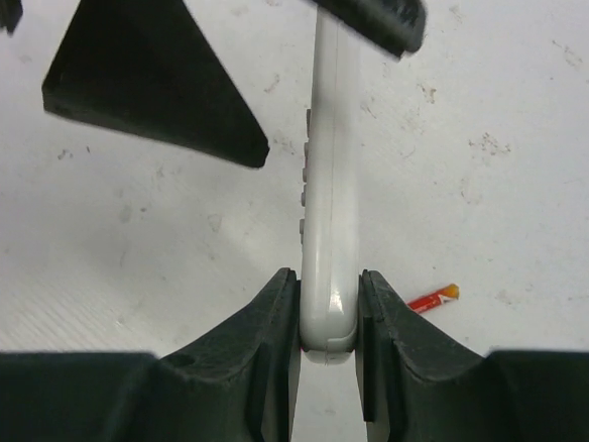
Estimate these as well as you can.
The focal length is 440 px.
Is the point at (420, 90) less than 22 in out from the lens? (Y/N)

Y

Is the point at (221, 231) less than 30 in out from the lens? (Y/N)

Y

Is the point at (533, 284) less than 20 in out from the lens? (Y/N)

Y

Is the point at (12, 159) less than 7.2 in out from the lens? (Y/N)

N

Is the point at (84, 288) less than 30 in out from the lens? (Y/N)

Y

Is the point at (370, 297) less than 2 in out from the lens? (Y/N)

N

